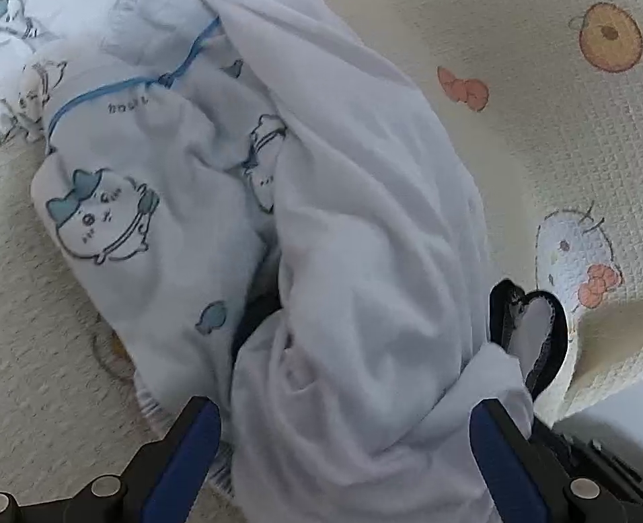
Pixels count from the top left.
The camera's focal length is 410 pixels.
[request] What's the camera's distance to point [460, 118]? I need it in cm. Leave out the unit.
[reply] 29.4
[request] Which one is more distant from the lens: point [397, 4] or point [14, 480]?
[reply] point [397, 4]
[request] Along the optical axis, what's the offset from point [77, 453] to point [531, 41]? I need it in cm. Leave out the unit.
[reply] 8.2
